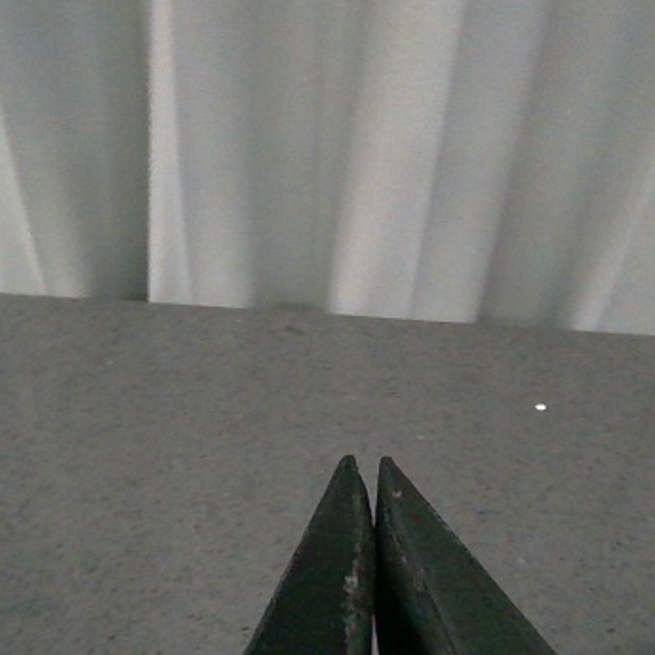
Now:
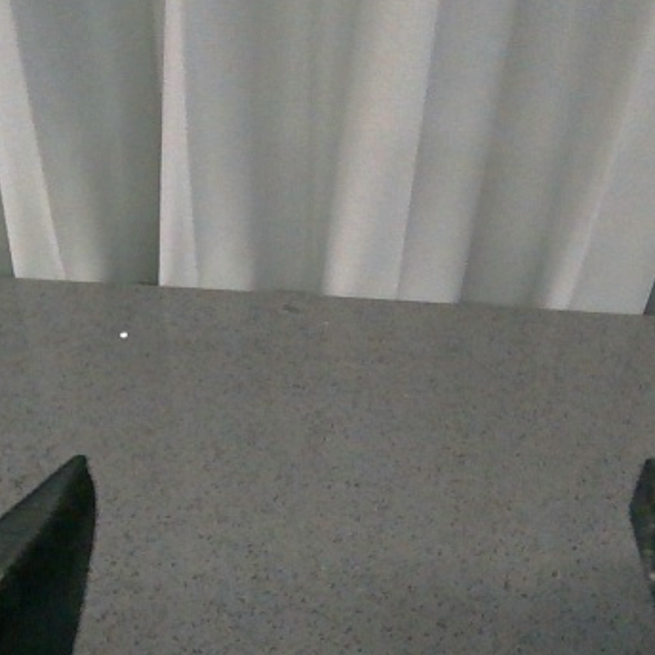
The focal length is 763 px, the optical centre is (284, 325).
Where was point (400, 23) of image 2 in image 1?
[419, 19]
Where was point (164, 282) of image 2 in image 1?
[154, 298]
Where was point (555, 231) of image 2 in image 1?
[584, 246]
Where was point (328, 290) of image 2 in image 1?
[334, 307]
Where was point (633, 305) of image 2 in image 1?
out of view
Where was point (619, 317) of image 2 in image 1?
[653, 339]
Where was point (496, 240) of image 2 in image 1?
[518, 255]
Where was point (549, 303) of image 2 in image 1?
[576, 323]
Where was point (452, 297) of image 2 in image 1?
[470, 317]
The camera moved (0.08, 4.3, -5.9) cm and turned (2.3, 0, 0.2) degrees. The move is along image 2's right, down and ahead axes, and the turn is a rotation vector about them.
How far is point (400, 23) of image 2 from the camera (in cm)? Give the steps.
Same point in image 1: (419, 19)
Lens distortion: small
Without the rotation = (419, 19) rotated by (-2.3, 0, -0.2) degrees = (416, 54)
Disparity in y = 54 - 23 = 31 px
Pixels from centre = 54 - 325 = -271 px
Depth = (focal length * move down - pixels from centre * move ahead) / disparity = (763 * 4.3 - (-271) * (-5.9)) / 31 = (3280.9 - 1598.9) / 31 = 1682 / 31 = 54.3 cm
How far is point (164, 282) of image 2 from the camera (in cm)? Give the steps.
Same point in image 1: (154, 298)
Lens distortion: small
Without the rotation = (154, 298) rotated by (-2.3, 0, -0.2) degrees = (154, 329)
Disparity in y = 329 - 282 = 47 px
Pixels from centre = 329 - 325 = 4 px
Depth = (focal length * move down - pixels from centre * move ahead) / disparity = (763 * 4.3 - 4 * (-5.9)) / 47 = (3280.9 - (-23.6)) / 47 = 3304.5 / 47 = 70.3 cm
